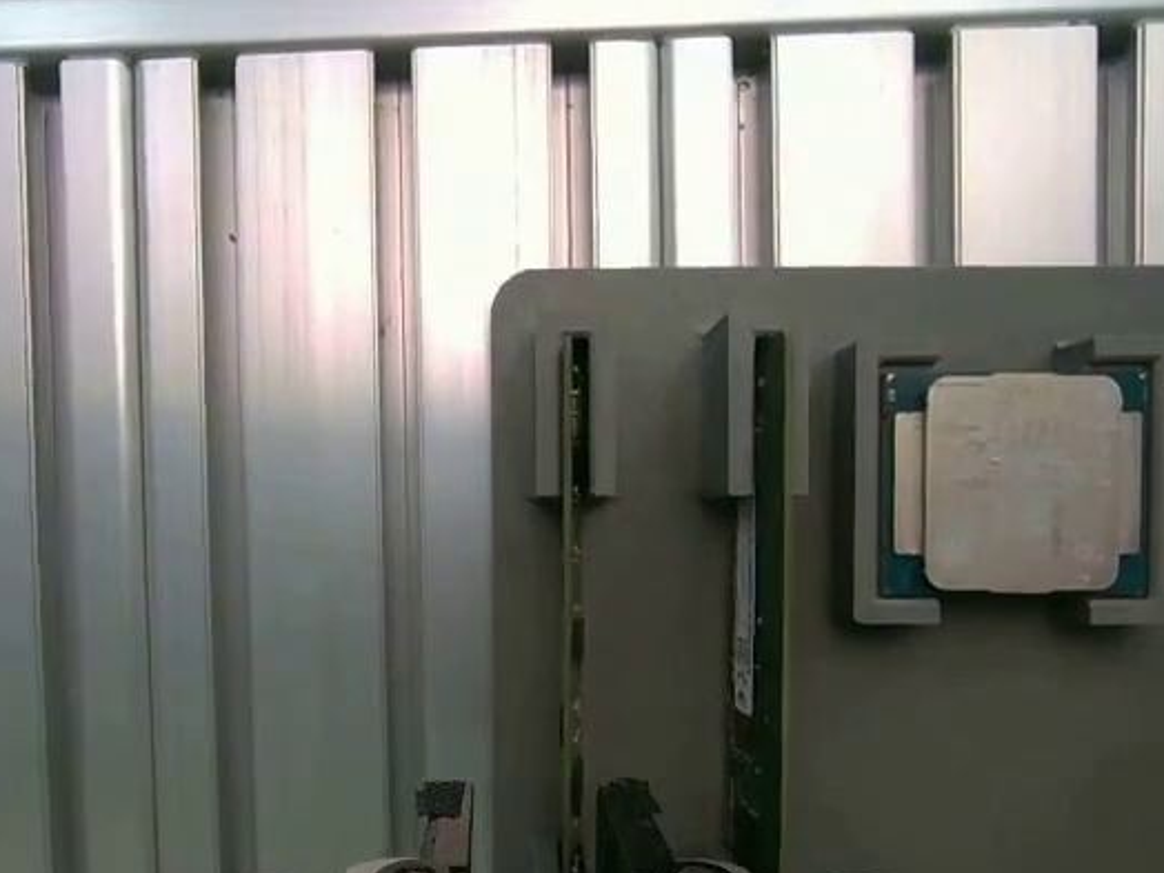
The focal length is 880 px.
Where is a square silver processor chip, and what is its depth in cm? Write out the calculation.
Location: (1029, 452)
Edge pixels: (1030, 374), (1030, 591)
Apparent size = 591 − 374 = 217 px
Actual size ≈ 4.3 cm
Distance from the camera = focal length × actual size / apparent size = 880 × 4.3 / 217 = 17.4 cm
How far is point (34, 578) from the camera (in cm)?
20.0
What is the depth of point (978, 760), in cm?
18.5
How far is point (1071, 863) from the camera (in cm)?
18.6
